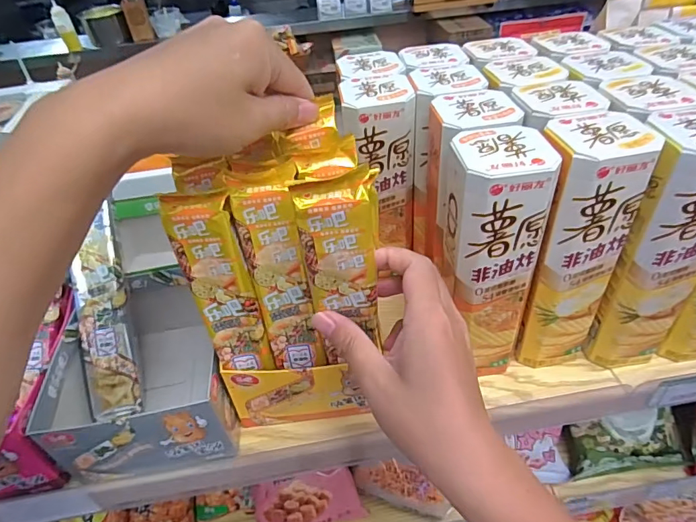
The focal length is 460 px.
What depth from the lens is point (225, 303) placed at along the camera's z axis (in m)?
0.317

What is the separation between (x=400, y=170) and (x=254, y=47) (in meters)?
0.192

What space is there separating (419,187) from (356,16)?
2011 mm

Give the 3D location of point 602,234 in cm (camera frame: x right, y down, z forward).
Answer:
(17.6, -1.8, 31.8)

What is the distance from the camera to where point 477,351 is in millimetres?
384

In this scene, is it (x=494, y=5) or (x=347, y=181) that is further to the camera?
(x=494, y=5)

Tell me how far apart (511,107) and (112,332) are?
378 millimetres

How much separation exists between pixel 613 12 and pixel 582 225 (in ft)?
1.967

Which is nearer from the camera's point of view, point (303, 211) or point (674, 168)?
point (303, 211)

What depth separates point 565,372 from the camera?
41.3 cm

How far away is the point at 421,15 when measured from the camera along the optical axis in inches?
85.79

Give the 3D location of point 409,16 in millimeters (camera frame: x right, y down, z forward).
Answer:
(293, -1163, 2183)

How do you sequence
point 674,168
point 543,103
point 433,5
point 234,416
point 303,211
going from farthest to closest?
1. point 433,5
2. point 234,416
3. point 543,103
4. point 674,168
5. point 303,211

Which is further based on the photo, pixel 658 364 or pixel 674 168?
pixel 658 364

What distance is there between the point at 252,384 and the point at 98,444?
0.114 metres

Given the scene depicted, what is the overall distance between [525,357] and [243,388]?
24.6 centimetres

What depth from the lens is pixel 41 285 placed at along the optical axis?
205mm

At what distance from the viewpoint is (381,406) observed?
264 mm

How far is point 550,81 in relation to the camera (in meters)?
0.364

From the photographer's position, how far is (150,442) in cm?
33.9

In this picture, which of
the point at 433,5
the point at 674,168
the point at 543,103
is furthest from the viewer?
the point at 433,5

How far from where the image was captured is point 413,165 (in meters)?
0.421

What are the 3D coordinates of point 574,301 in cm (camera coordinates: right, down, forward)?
(17.9, 3.2, 36.3)
